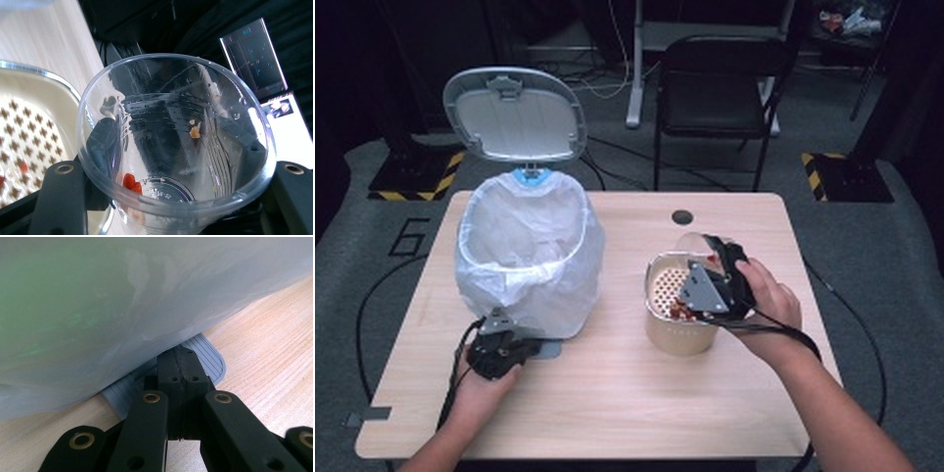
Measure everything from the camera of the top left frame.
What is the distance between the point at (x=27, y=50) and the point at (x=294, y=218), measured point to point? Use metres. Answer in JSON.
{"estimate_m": 0.374}
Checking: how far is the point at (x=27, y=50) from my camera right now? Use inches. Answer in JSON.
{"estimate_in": 12.5}
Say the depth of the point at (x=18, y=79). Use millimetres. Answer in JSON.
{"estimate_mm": 152}
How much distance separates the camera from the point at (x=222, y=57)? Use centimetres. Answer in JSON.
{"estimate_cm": 191.6}
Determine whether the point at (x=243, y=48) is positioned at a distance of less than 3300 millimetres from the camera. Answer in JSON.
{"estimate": true}
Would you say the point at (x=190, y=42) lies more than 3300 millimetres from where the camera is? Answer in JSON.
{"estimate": false}
